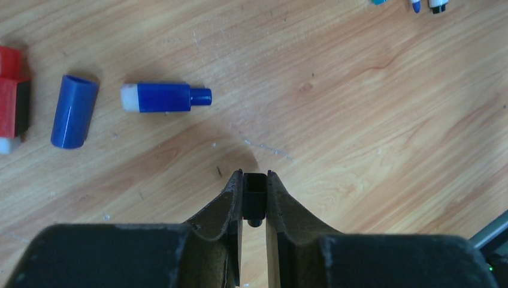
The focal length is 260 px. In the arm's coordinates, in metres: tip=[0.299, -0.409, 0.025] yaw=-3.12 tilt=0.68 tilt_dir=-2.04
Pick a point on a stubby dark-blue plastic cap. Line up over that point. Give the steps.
Stubby dark-blue plastic cap: pixel (78, 89)
Going straight down, the gripper lands at: (249, 169)
Gap right in the picture ≈ -0.079 m
Gap up in the picture ≈ 0.051 m
Picture right, in the arm's axes = (cos(yaw), sin(yaw)) = (cos(-3.12), sin(-3.12)) = (-1.000, -0.022)
Picture up, in the arm's axes = (-sin(yaw), cos(yaw)) = (0.022, -1.000)
Move = gap right · picture right + gap up · picture up = -0.079 · (-1.000, -0.022) + 0.051 · (0.022, -1.000) = (0.080, -0.049) m
New position = tip + move = (0.299, -0.409) + (0.080, -0.049) = (0.379, -0.458) m
Distance to move = √(0.080² + (-0.049)²) = 0.094 m
Already lined up (within 0.02 m)? 0.094 ≥ 0.02, so no
